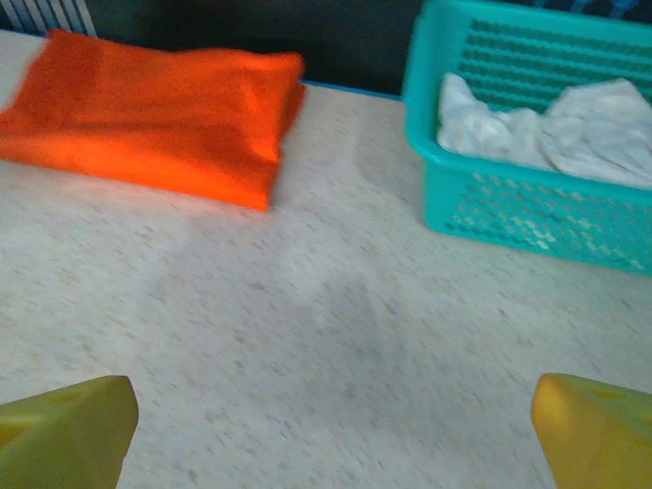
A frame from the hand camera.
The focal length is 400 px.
| the spot at pixel column 152, row 82 or the spot at pixel column 341, row 259 farther away | spot at pixel column 152, row 82 |
| range the spot at pixel column 341, row 259 to the spot at pixel column 125, row 405 (millimetres) | 239 |
| closest between the spot at pixel column 198, row 231 and the spot at pixel column 153, row 420 | spot at pixel column 153, row 420 |
| the spot at pixel column 152, row 261 distance from lens (millimetres) | 308 |
| the spot at pixel column 380, row 349 depth (millimetres) | 275 |
| the spot at pixel column 125, row 405 range from camera (millimetres) | 90 |
